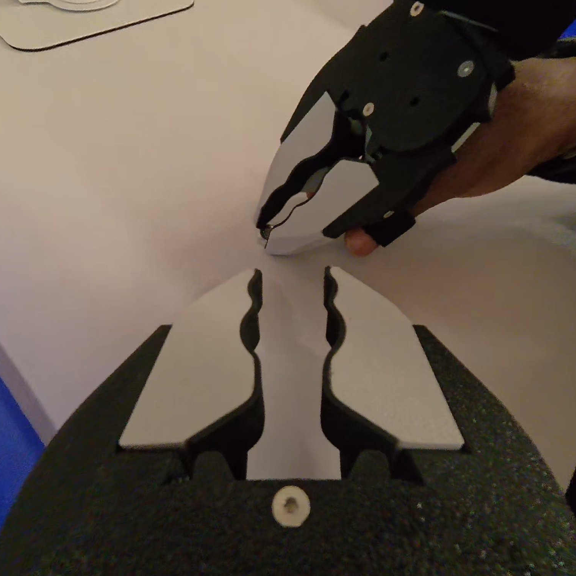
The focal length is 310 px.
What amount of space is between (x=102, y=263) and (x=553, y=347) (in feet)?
0.983

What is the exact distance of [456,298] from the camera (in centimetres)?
20.7

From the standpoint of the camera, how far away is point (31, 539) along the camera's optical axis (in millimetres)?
48

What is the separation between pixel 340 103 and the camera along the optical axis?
169mm

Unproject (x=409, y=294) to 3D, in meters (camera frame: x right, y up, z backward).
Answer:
(0.084, -0.005, -0.207)

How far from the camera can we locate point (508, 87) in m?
0.144

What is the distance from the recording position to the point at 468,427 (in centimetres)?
6.5

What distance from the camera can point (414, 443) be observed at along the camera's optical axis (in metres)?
0.062

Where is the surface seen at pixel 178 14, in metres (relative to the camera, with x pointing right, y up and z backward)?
(-0.133, 0.335, -0.395)

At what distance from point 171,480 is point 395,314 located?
7.7 cm

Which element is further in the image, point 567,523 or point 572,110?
point 572,110

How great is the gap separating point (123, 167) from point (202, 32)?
237mm

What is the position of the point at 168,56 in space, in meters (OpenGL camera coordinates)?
(-0.127, 0.247, -0.344)

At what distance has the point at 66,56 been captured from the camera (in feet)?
1.099

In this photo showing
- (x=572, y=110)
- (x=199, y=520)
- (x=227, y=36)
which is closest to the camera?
(x=199, y=520)

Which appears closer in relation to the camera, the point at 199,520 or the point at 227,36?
the point at 199,520

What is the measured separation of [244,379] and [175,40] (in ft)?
1.419

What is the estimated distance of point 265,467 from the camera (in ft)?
0.498

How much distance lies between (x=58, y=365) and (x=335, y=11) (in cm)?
51.7

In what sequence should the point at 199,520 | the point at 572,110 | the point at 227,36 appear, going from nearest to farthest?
the point at 199,520
the point at 572,110
the point at 227,36

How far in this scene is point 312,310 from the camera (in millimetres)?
198

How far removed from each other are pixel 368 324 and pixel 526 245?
214 millimetres

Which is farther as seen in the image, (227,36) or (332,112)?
(227,36)
